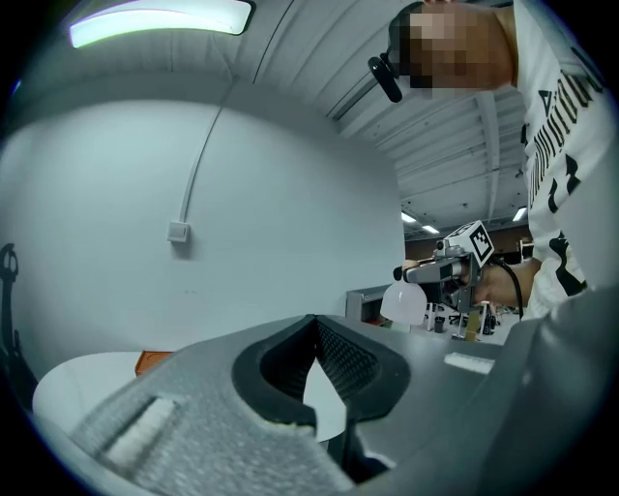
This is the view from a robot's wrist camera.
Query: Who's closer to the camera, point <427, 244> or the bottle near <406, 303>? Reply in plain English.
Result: The bottle near <406, 303>.
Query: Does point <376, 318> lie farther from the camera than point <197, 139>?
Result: Yes
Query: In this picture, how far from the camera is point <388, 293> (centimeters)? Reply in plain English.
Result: It's about 23.8 cm away.
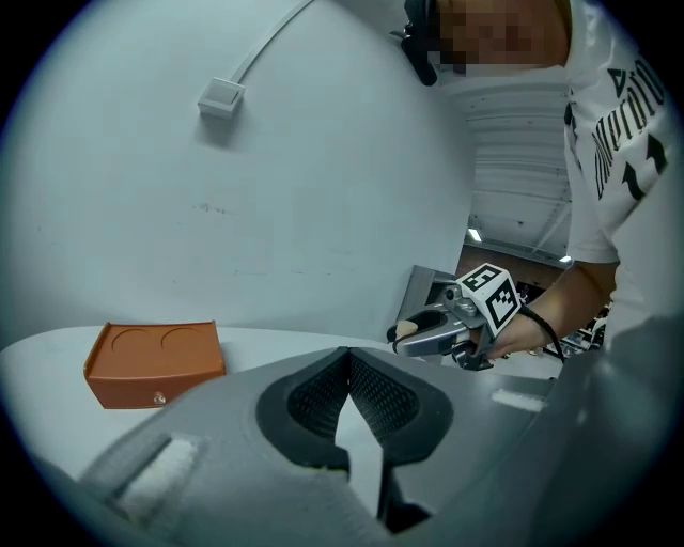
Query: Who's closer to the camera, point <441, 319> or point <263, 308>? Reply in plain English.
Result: Point <441, 319>.
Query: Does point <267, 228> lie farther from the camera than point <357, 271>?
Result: No
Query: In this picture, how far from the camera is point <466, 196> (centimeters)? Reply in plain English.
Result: It's about 125.8 cm away.
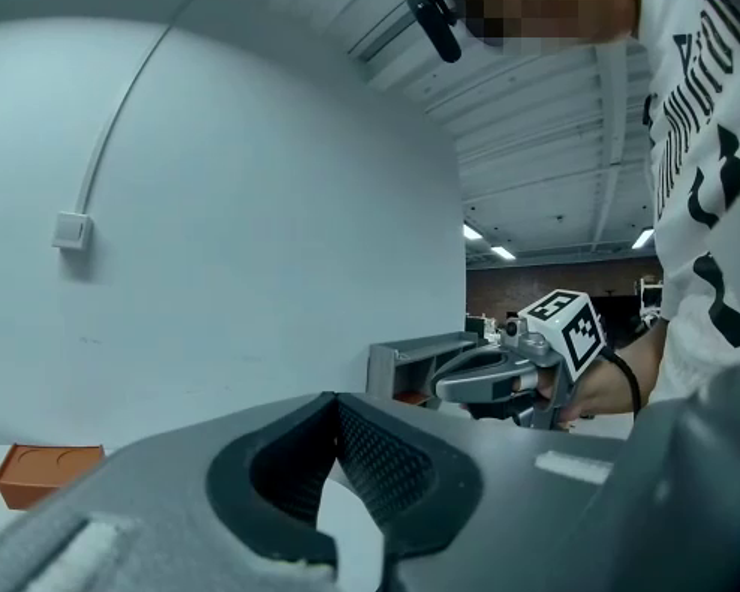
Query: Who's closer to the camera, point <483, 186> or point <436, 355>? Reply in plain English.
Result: Point <436, 355>.
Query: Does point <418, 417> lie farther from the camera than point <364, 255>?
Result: No
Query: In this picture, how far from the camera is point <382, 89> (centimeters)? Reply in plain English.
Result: It's about 102.8 cm away.
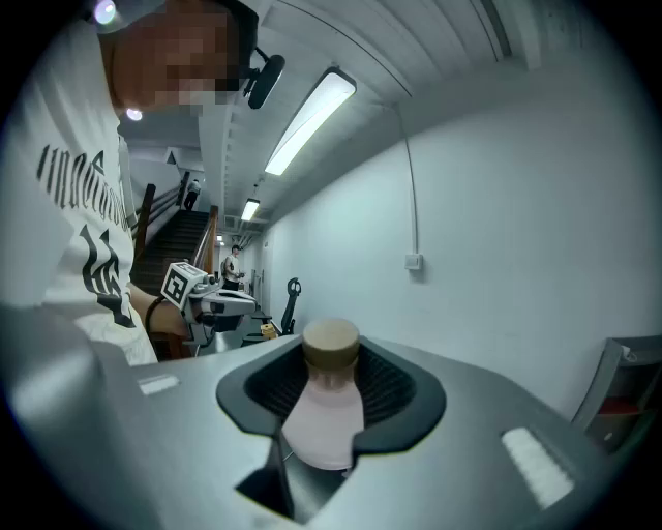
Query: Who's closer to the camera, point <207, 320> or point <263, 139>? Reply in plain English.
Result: Point <207, 320>.
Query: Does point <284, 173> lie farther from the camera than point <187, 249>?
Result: No
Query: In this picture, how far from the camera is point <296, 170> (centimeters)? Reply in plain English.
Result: It's about 200.9 cm away.
